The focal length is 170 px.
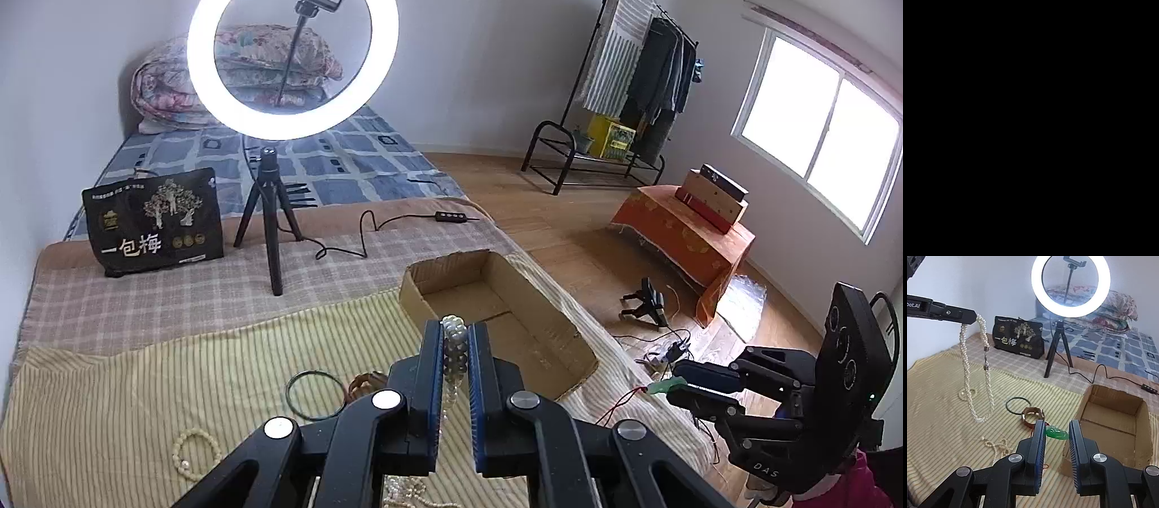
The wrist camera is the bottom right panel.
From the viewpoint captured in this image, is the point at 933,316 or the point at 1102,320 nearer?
the point at 933,316

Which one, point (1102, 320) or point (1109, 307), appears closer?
point (1109, 307)

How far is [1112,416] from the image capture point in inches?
16.69

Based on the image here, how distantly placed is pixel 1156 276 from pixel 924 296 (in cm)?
173.3

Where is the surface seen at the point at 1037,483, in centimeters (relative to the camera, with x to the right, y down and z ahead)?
(0.1, 4.6, 6.9)

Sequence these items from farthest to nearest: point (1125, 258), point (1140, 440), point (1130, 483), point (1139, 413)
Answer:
1. point (1125, 258)
2. point (1139, 413)
3. point (1140, 440)
4. point (1130, 483)

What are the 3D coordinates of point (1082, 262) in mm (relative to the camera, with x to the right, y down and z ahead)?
(127, -341, 391)

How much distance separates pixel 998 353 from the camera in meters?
0.721

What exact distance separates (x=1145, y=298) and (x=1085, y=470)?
1.730 m

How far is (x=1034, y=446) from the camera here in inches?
3.43

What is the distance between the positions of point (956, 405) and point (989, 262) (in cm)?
73.3

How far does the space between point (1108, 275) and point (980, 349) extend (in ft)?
1.922

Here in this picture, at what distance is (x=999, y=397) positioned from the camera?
486 mm

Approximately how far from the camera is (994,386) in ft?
1.726

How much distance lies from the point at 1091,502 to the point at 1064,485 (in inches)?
2.44

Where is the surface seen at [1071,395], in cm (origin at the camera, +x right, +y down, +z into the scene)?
(11.3, 4.2, 50.4)

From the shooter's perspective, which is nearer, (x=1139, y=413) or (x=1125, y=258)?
(x=1139, y=413)

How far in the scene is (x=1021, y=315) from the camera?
118.6cm

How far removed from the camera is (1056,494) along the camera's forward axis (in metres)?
0.265

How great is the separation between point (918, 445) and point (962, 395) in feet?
0.659

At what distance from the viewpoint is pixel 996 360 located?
66.4cm

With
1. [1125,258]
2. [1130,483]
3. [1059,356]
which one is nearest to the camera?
[1130,483]

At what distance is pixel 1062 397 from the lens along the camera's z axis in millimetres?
494
